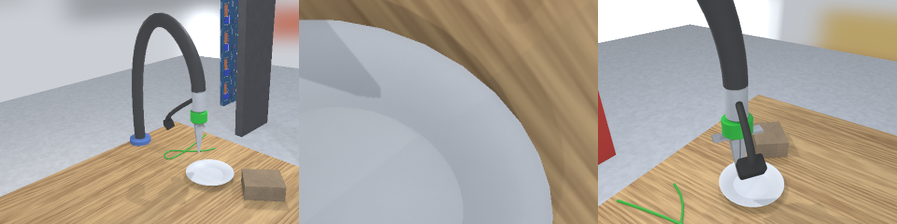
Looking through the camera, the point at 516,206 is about 0.182 m away.
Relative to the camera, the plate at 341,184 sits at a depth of 0.195 m.
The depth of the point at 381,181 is 0.193 m.
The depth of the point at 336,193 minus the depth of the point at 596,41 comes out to 0.030 m.
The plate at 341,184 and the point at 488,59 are 0.076 m apart.
